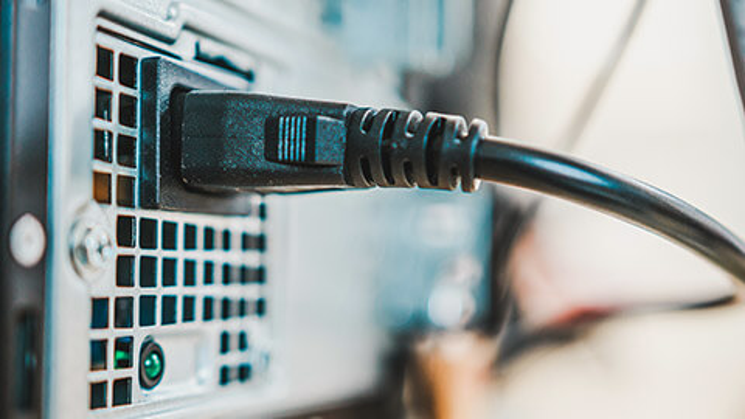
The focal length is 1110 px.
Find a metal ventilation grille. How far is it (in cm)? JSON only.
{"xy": [166, 263], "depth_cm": 21.8}
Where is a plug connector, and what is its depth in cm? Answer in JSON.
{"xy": [318, 145], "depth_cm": 20.8}
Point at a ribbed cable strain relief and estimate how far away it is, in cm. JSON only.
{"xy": [412, 149], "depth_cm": 20.2}
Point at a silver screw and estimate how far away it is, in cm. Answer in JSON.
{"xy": [90, 249], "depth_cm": 19.6}
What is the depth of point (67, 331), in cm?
19.2
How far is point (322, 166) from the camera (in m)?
0.21
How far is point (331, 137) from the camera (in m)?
0.21
